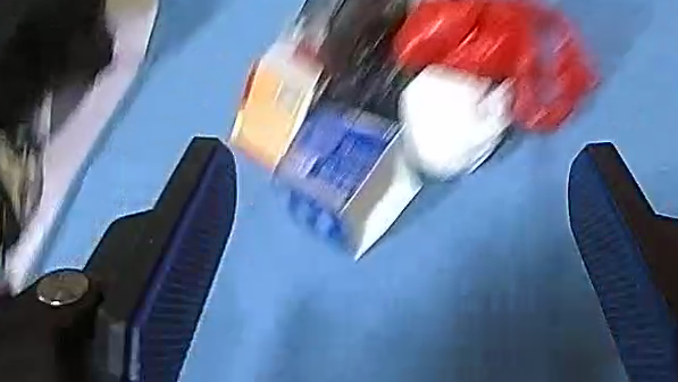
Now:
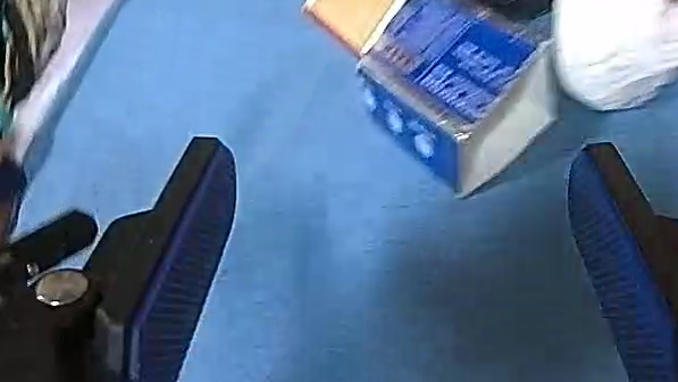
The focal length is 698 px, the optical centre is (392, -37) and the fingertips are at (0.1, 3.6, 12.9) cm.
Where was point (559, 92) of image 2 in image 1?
[414, 169]
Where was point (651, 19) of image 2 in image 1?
[473, 104]
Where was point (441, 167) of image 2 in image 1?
[338, 239]
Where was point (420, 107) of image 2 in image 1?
[319, 195]
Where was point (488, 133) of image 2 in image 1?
[371, 208]
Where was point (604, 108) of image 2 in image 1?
[448, 175]
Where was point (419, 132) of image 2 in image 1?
[320, 215]
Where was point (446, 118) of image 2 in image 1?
[339, 201]
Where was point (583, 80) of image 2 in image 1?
[429, 156]
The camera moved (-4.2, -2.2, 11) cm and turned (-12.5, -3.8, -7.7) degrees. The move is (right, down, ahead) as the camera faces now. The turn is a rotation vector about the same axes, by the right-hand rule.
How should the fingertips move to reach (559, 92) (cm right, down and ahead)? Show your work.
Match in image 1: (414, 169)
Lens distortion: small
With the camera's turn undone = (414, 169) rotated by (12.5, 3.8, 7.7) degrees = (442, 16)
Shift in x = 442 - 559 = -117 px
Pixels from centre = 442 - 392 = 50 px
Depth = (focal length * move right - pixels from centre * move ahead) / shift = (698 * (-4.2) - 50 * 11) / (-117) = (-2931.6 - 550) / (-117) = -3481.6 / (-117) = 29.8 cm
Right of the camera ≈ 7.3 cm
Down from the camera ≈ 5.7 cm
Offset = (right, down, depth) - fingertips = (7.3, 5.7, 29.8) - (0.1, 3.6, 12.9) = (7.2, 2.1, 16.9) cm
Between the fingers? no
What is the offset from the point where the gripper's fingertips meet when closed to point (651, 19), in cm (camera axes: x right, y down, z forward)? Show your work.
Match in image 1: (473, 104)
Lens distortion: too large to triangulate
Depth by eye ≈ 26.4 cm
Right of the camera ≈ 10.3 cm
Down from the camera ≈ 2.2 cm
Offset = (right, down, depth) - fingertips = (10.3, 2.2, 26.4) - (0.1, 3.6, 12.9) = (10.2, -1.4, 13.5) cm
Between the fingers? no
